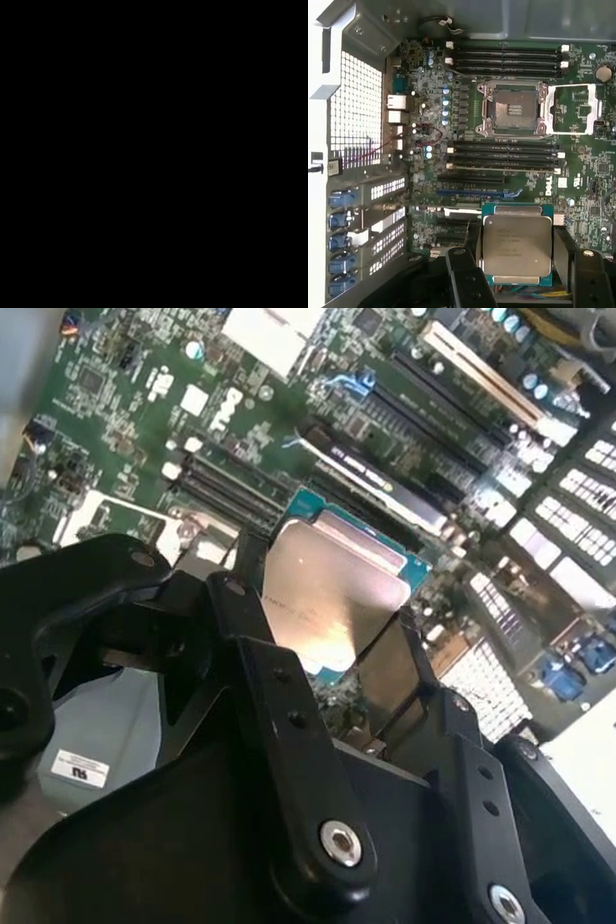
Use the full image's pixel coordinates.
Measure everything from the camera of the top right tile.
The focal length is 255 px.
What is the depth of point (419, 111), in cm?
34.3
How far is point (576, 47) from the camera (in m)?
0.33
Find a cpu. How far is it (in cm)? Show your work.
Position in the image: (517, 247)
Edges: (514, 284), (516, 203)
Span in the image = √((516 - 514)² + (284 - 203)²) = 81 px
True span ≈ 5.0 cm
Distance from the camera = focal length × true span / span in the image = 255 × 5.0 / 81 = 15.7 cm
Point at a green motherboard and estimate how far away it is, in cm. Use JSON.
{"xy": [593, 167], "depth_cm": 34.1}
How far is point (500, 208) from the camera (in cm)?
16.2
